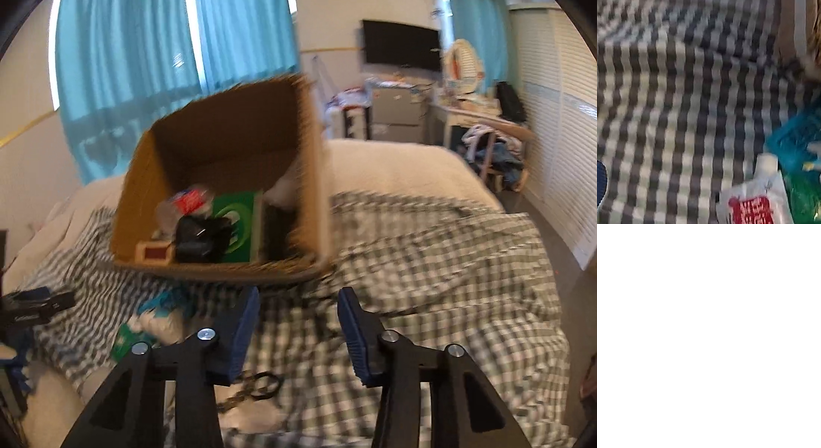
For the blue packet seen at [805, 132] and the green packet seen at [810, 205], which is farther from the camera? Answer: the blue packet
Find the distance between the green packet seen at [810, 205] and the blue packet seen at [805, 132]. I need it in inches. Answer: 3.2 inches
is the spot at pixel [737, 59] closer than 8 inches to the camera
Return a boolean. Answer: false
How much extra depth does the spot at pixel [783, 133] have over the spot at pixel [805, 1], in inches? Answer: 2.9 inches
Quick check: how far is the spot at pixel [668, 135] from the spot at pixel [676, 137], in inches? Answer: 0.3 inches
